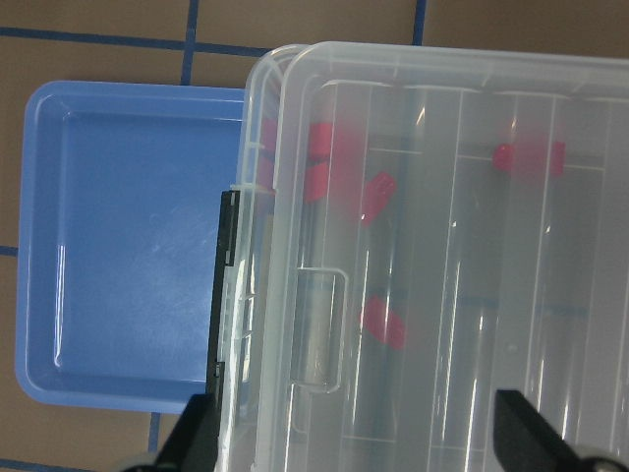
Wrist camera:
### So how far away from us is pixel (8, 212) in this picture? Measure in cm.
49.8cm

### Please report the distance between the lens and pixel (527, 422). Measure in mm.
123mm

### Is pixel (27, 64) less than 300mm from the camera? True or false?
False

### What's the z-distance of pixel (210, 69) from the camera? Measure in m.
0.486m

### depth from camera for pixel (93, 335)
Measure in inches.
19.6in

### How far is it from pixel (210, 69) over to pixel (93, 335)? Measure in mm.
315mm

